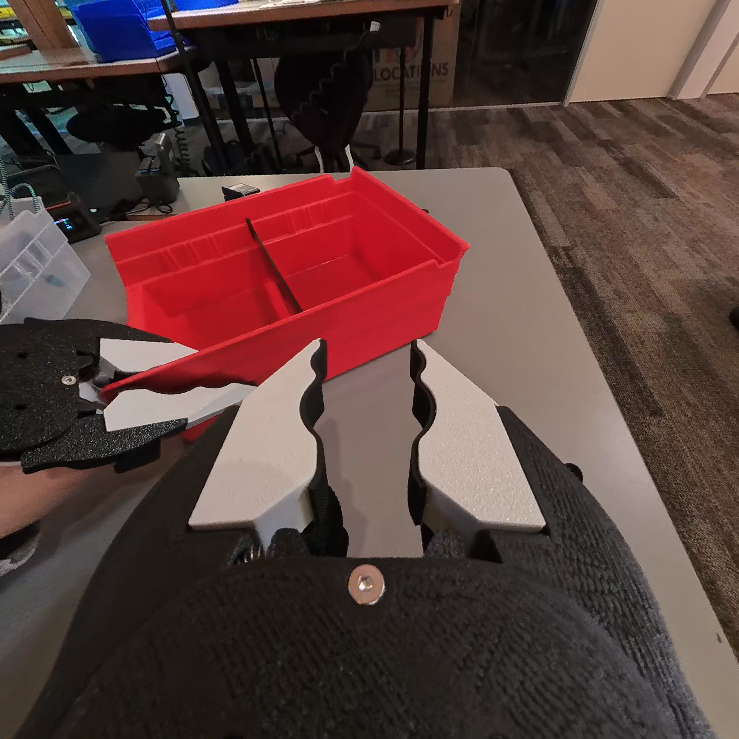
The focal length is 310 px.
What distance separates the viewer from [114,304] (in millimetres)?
404

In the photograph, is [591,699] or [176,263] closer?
[591,699]

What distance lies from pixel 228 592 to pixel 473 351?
1.000ft

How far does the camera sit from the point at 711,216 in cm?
170.6

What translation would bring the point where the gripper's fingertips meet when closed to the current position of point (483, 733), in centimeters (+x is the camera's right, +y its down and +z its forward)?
(1.4, 5.7, -11.6)

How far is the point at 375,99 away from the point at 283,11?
2.497 meters

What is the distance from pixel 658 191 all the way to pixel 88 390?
2.812 m

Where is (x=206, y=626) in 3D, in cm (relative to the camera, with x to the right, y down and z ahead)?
(-2.4, 3.8, 4.6)

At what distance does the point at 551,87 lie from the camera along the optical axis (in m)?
2.974

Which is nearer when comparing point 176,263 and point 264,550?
point 264,550

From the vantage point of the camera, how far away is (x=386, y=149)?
2.588 m

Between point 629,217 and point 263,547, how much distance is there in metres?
2.420

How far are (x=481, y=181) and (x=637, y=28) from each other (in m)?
3.875

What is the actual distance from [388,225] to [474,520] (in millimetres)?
340

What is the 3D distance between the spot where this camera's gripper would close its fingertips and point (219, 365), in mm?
123

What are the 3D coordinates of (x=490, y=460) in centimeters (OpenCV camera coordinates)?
(3.0, 2.2, 7.6)

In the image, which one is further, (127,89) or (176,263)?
(127,89)

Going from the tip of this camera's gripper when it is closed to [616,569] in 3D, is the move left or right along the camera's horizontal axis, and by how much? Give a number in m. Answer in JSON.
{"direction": "right", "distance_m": 0.044}

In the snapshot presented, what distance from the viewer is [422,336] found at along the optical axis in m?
0.335

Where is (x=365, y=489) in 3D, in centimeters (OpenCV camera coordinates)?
(-0.3, 9.4, 24.2)

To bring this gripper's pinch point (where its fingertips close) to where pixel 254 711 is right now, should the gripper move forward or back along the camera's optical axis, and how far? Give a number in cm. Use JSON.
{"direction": "back", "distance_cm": 11.5}

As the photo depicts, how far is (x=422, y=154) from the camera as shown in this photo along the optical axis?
1.797 m

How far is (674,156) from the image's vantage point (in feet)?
7.168

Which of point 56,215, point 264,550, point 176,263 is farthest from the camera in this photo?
point 56,215

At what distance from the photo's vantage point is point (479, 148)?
8.186 ft

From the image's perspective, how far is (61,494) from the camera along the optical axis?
183 mm

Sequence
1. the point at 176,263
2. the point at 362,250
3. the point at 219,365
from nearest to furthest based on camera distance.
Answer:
the point at 219,365 → the point at 176,263 → the point at 362,250
